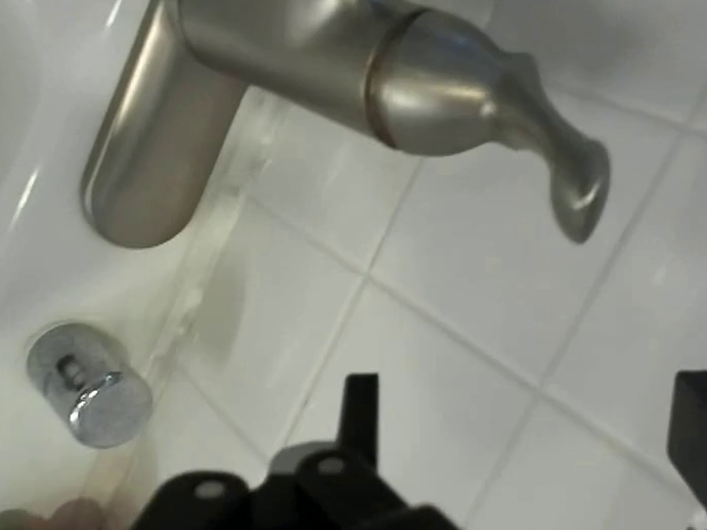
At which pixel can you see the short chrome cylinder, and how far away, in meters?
(91, 385), 0.358 metres
